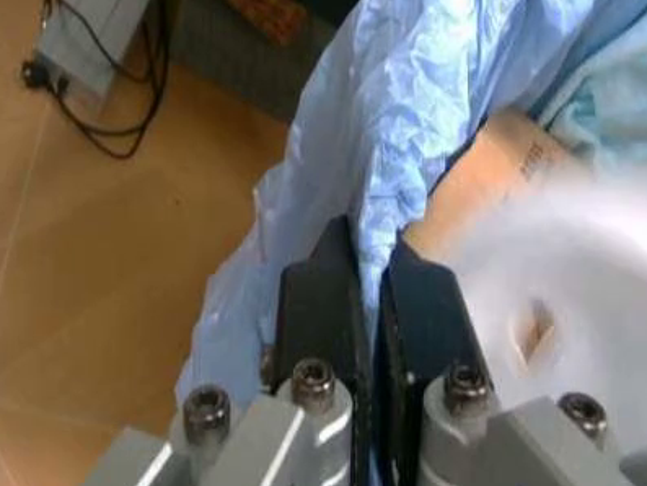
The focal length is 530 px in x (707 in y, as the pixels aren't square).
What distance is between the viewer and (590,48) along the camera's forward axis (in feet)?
0.55

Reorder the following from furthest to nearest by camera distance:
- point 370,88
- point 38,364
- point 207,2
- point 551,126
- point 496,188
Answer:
1. point 207,2
2. point 38,364
3. point 551,126
4. point 496,188
5. point 370,88

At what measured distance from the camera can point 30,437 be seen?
0.77 m

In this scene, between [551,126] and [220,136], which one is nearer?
[551,126]

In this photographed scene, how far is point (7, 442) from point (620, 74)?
0.84 m

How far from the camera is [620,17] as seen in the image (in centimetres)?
16.2

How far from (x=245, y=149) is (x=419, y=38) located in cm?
106.6

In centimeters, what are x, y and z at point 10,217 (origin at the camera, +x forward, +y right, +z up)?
(85.1, -51.3, 3.1)

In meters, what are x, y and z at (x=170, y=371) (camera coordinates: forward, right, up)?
(0.911, -0.267, -0.168)

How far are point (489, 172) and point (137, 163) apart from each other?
947mm

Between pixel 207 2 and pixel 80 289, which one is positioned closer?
pixel 80 289

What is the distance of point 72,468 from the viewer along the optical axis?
0.78m

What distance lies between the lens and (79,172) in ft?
3.08

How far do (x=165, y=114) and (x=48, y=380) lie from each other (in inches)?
18.16

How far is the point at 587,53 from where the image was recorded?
17.0 cm

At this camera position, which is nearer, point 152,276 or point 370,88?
point 370,88

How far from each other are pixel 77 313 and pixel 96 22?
435mm

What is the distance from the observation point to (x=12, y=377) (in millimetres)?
779

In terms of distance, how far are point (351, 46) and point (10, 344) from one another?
832mm

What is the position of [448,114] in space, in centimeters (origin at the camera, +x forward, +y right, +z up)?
(12.6, 3.0, 2.3)

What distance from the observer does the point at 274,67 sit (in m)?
1.17

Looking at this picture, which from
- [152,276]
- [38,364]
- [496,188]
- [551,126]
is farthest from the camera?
[152,276]

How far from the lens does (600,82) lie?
0.17 m
